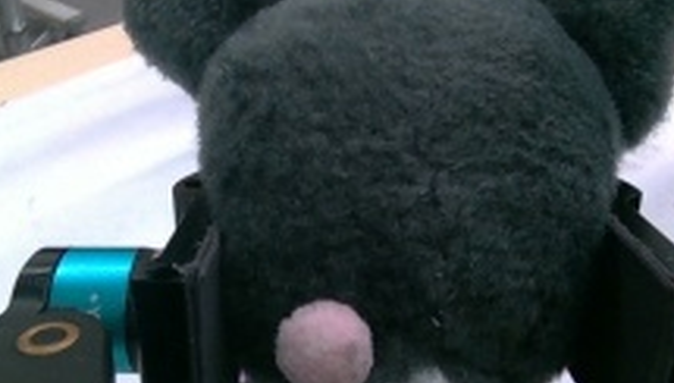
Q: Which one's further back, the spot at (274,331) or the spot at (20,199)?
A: spot at (20,199)
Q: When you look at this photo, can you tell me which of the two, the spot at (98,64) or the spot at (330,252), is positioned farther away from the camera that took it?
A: spot at (98,64)
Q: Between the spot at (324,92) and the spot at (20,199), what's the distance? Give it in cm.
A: 31.3
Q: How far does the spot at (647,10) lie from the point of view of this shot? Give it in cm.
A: 8.3
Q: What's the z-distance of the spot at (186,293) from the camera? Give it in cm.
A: 7.1
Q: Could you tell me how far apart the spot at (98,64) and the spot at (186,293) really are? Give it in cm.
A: 43.6
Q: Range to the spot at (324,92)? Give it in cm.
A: 7.4
